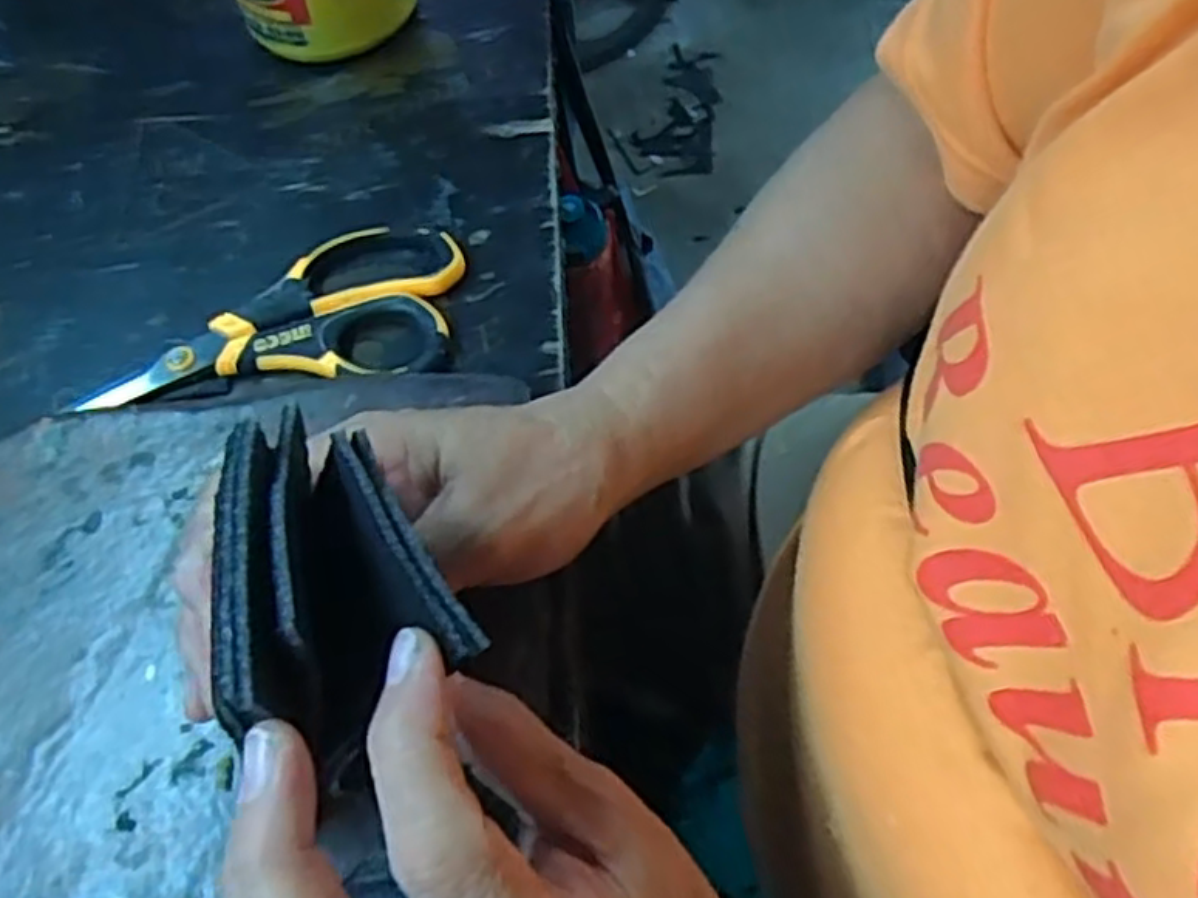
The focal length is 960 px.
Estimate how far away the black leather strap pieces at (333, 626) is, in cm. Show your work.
Endpoints: (338, 433), (338, 792)
Physical span ~ 8.1 cm
Span in the image = 792 - 433 = 359 px
Distance = focal length * physical span / span in the image = 960 * 8.1 / 359 = 21.7 cm
